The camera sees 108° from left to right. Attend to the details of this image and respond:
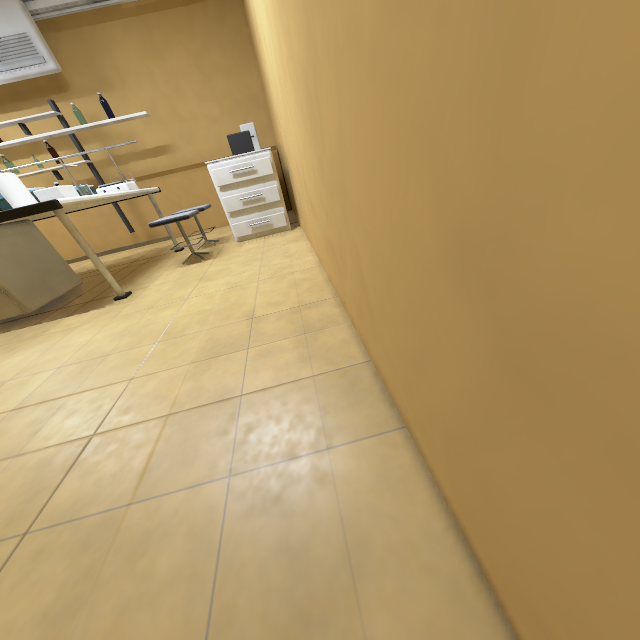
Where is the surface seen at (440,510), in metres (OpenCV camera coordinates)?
(0.279, 0.442, 0.534)

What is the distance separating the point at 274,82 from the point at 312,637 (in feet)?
9.75

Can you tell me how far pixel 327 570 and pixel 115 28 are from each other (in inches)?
246.05

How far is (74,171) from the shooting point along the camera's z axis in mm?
4048

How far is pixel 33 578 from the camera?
1.891 feet

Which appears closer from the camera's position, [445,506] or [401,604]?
[401,604]

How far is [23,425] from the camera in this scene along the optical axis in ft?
3.41

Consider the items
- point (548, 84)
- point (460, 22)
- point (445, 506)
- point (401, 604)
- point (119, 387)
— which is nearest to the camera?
point (548, 84)

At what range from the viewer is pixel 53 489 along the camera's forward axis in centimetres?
76.0

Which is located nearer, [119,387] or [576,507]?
[576,507]

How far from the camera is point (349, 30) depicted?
1.367ft

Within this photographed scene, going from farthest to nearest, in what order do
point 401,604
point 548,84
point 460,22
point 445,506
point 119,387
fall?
point 119,387
point 445,506
point 401,604
point 460,22
point 548,84

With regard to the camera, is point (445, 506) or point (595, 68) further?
point (445, 506)

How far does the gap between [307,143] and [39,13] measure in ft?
16.77

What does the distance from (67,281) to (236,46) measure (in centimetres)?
425.4

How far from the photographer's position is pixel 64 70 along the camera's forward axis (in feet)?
11.29

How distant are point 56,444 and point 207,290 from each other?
130.2 cm

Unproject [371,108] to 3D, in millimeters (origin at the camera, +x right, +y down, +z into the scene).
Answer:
(92, -376, 410)

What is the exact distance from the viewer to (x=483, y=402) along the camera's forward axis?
313 mm

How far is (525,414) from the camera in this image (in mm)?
249

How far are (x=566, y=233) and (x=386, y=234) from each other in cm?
33.8

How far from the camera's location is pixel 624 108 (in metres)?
0.13

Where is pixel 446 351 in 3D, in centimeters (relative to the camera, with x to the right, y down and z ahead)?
(20.4, 5.1, 37.2)
